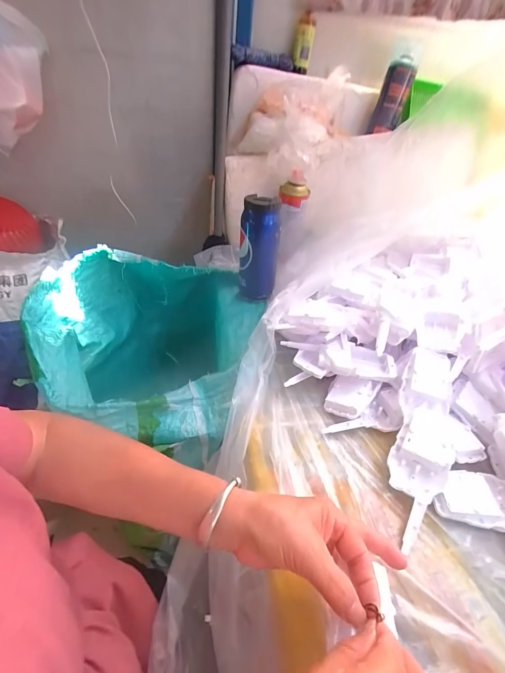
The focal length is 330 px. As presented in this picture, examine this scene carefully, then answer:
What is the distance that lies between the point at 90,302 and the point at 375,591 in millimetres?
620

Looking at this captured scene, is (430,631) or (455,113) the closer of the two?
(430,631)

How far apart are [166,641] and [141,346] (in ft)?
1.97

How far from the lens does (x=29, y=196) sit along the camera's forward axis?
40.02 inches

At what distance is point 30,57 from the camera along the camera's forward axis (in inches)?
24.64

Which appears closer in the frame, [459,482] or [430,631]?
[430,631]

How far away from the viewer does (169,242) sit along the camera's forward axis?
42.45 inches

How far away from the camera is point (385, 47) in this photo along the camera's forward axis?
2.480 ft

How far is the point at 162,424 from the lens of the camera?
417 millimetres

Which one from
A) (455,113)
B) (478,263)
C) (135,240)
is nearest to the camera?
(455,113)

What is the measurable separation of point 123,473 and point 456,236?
720 mm

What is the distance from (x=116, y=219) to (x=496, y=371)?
3.376ft

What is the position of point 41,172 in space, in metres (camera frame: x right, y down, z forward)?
(-0.598, -0.465, 0.927)

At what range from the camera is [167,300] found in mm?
753

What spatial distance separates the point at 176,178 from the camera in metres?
0.87

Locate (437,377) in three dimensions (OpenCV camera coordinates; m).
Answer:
(0.248, 0.055, 0.440)

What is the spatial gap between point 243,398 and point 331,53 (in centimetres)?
78.8

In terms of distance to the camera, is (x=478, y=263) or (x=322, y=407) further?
(x=478, y=263)

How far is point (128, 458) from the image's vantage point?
0.28 meters

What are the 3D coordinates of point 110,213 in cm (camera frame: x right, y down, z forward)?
(-43.0, -37.3, 99.3)

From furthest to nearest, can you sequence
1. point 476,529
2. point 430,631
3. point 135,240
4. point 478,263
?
1. point 135,240
2. point 478,263
3. point 476,529
4. point 430,631

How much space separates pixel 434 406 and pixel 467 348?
10.8 centimetres

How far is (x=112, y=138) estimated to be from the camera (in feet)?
2.33
